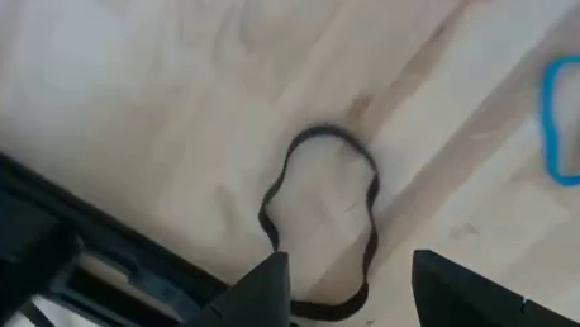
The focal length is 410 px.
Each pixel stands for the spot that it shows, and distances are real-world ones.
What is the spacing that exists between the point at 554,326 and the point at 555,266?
0.786 ft

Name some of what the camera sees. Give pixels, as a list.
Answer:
- black band [322, 219]
- blue band [573, 117]

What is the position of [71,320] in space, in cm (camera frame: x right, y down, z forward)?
(-15.5, 11.1, 29.0)

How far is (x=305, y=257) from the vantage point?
26.9cm

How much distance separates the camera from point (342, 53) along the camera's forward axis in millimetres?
217

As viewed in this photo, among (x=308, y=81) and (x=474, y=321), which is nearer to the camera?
(x=474, y=321)

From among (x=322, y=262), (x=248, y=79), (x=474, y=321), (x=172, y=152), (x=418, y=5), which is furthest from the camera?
(x=322, y=262)

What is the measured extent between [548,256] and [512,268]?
24 mm

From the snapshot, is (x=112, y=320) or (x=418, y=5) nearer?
(x=418, y=5)

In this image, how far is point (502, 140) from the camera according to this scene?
0.227 metres

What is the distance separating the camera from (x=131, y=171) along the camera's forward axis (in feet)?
0.836

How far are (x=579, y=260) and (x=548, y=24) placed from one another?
0.153m

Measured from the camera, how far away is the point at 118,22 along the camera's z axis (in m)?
0.221

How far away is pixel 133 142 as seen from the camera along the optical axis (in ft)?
0.810

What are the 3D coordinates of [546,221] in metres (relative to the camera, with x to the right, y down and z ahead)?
(0.159, 0.036, 0.244)

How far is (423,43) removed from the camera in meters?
0.212

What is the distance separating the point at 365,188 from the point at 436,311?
161 mm

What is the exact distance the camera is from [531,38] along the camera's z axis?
0.205m
